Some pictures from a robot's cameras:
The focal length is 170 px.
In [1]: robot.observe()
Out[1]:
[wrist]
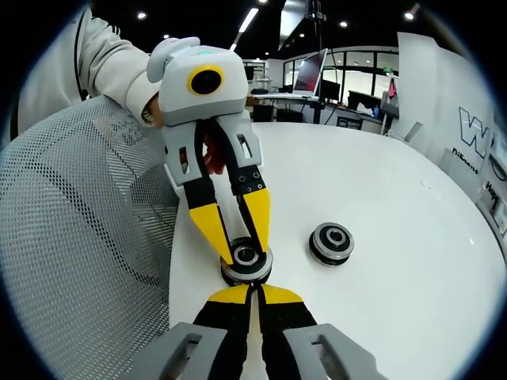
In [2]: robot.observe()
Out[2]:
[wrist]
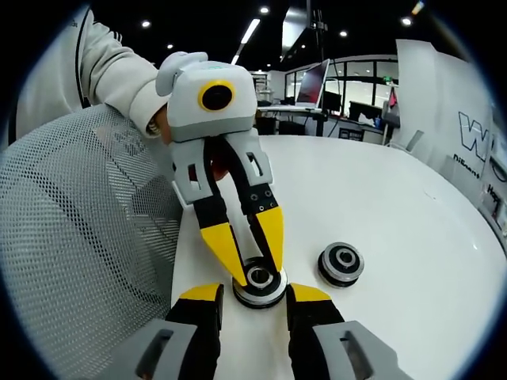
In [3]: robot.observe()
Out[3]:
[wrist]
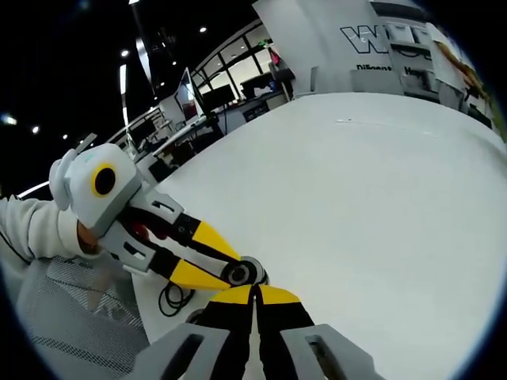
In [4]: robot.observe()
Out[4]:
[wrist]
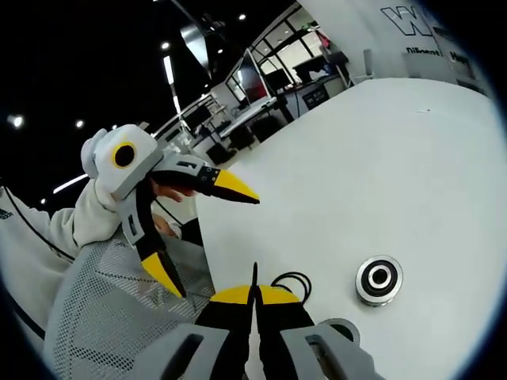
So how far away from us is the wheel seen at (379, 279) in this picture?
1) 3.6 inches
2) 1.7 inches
1)
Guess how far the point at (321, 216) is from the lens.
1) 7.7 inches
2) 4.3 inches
1)
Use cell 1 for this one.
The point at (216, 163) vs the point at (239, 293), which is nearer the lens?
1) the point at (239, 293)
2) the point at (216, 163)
1)
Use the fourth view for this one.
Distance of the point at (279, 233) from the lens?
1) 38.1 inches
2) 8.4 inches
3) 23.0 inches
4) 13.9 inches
2)
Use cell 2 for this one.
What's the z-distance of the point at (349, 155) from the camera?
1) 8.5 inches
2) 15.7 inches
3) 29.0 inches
2)
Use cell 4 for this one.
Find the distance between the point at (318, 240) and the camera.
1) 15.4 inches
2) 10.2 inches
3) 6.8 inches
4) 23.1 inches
3)
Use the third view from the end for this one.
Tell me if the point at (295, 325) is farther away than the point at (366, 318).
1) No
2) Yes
1)
